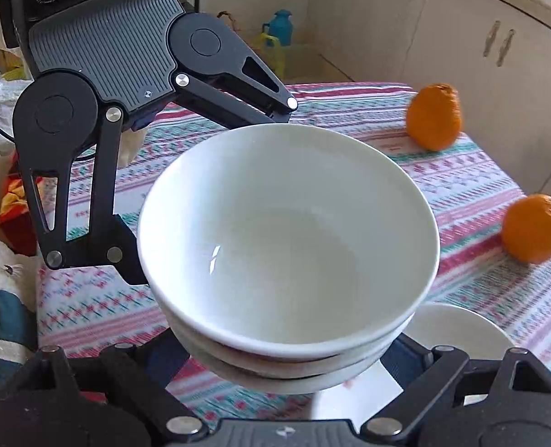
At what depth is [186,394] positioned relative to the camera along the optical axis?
0.202m

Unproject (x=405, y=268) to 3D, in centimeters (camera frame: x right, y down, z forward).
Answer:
(4.5, 1.5, 11.2)

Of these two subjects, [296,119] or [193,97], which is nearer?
[193,97]

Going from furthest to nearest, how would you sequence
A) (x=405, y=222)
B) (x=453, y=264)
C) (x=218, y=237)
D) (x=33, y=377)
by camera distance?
(x=453, y=264) → (x=218, y=237) → (x=405, y=222) → (x=33, y=377)

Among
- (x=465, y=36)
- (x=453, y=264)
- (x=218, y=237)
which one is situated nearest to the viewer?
(x=218, y=237)

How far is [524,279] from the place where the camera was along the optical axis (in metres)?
0.297

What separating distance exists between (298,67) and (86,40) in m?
1.751

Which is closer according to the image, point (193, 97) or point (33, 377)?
point (33, 377)

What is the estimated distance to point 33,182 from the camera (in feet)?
0.383

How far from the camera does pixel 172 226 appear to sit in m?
0.120

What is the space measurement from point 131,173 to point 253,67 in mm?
211

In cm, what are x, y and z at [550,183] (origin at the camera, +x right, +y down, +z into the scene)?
(81.5, -13.9, 76.2)

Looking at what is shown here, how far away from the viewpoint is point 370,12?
1272 mm

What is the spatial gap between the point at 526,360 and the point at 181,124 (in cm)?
40.9

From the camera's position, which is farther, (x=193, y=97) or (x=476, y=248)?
(x=476, y=248)

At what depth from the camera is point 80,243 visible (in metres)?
0.130

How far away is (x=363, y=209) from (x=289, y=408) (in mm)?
148

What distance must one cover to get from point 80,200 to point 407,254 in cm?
31.1

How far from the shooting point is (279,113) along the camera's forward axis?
19.2 cm

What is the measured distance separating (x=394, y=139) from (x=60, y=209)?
0.406 m

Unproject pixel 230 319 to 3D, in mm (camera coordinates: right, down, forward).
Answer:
(-17, 36, 125)

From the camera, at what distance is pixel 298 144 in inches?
5.69

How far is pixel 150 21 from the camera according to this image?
142mm
